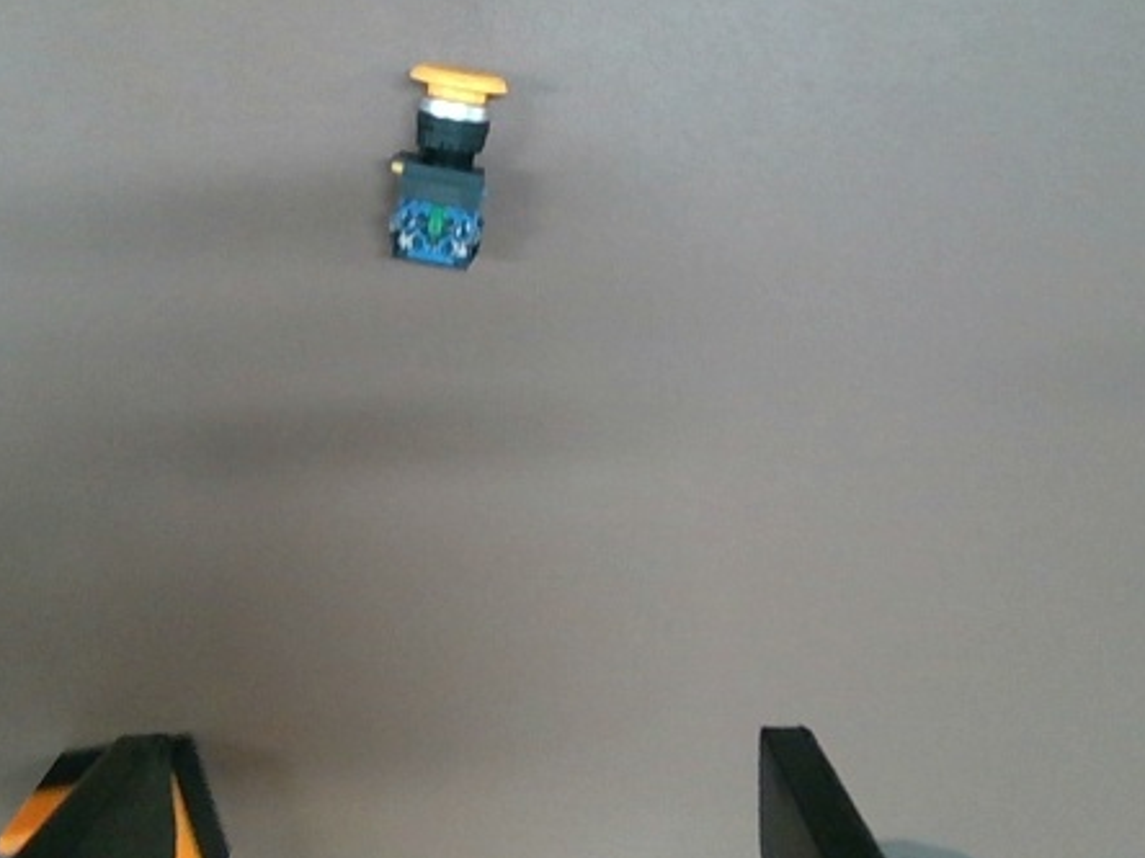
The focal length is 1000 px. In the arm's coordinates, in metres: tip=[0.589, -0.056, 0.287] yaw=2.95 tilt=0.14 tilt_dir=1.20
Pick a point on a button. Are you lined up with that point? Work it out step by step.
Button: pixel (444, 176)
Going straight down, the gripper lands at: (517, 356)
Error right in the picture: about -0.029 m
Error up in the picture: about 0.079 m
Picture right, in the arm's axes = (cos(yaw), sin(yaw)) = (cos(2.95), sin(2.95)) = (-0.982, 0.190)
Picture up, in the arm's axes = (-sin(yaw), cos(yaw)) = (-0.190, -0.982)
Move = error right * picture right + error up * picture up = -0.029 * (-0.982, 0.190) + 0.079 * (-0.190, -0.982) = (0.013, -0.083) m
Goal = tip + move = (0.589, -0.056) + (0.013, -0.083) = (0.602, -0.139) m
Length of the move = sqrt(0.013^2 + (-0.083)^2) = 0.084 m
Lined up (within 0.02 m)? 0.084 >= 0.02, so no
